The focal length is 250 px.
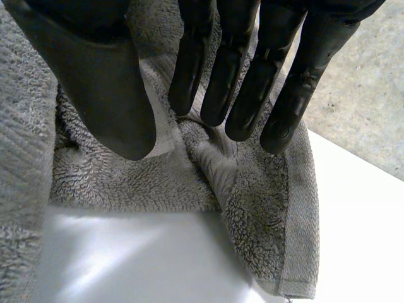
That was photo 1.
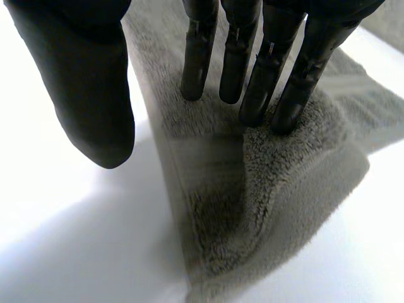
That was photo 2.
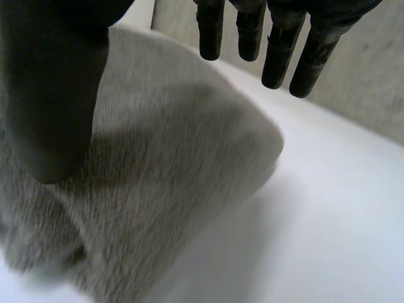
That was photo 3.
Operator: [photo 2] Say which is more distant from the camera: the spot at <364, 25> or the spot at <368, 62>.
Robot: It would be the spot at <364, 25>.
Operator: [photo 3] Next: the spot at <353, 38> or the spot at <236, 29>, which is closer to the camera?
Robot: Closer: the spot at <353, 38>
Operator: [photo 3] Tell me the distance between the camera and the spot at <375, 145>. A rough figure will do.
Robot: Approximately 48cm.
